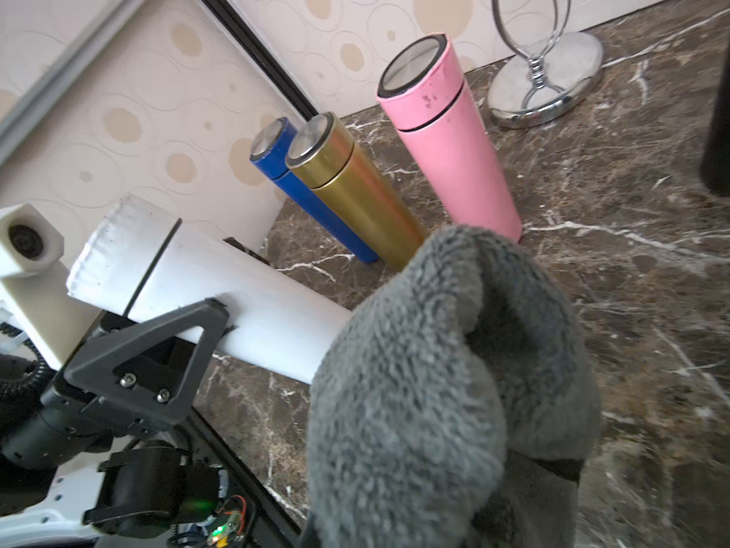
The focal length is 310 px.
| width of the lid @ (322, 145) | 2.3 inches |
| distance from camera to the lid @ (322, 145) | 10.3 inches |
